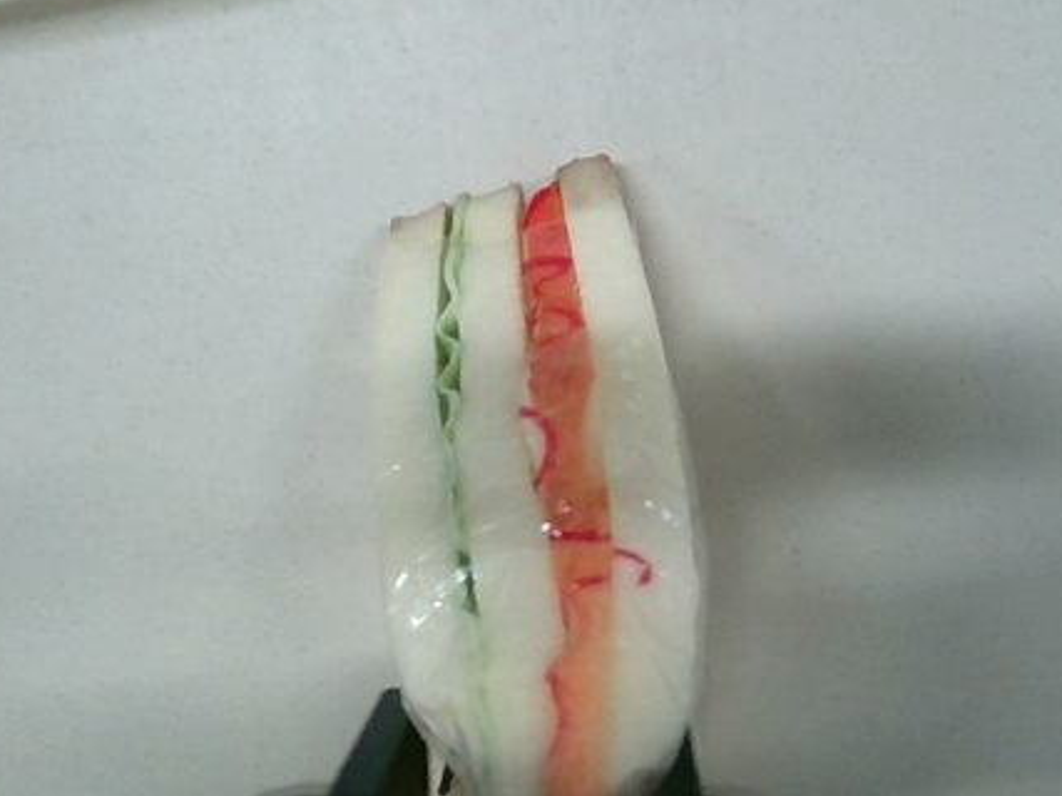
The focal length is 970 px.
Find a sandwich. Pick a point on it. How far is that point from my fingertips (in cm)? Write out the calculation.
Where the fingertips would meet: pixel (537, 740), depth ≈ 16.3 cm
Sandwich: pixel (533, 570), depth ≈ 13.5 cm
Forward = object depth − fingertip depth = 13.5 − 16.3 = -2.8 cm
Right of the fingertips ≈ 0.2 cm
Down from the fingertips ≈ -3.3 cm
Distance = √(forward² + right² + down²) = √((-2.8)² + 0.2² + (-3.3)²) = 4.3 cm
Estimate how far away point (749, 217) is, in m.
0.20
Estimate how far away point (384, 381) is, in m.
0.15
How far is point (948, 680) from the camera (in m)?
0.21
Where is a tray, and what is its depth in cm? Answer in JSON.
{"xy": [1050, 269], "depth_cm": 19.5}
